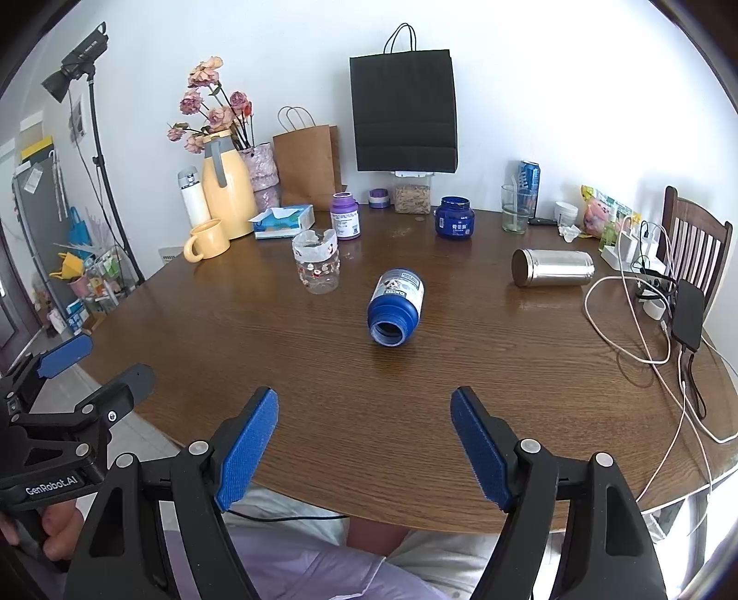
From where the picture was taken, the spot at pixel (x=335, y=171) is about 75 cm away.
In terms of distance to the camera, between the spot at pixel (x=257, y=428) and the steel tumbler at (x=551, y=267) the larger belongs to the steel tumbler at (x=551, y=267).
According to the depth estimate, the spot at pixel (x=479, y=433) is 8 cm from the camera.
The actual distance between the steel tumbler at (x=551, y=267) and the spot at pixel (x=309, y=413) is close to 41 cm.
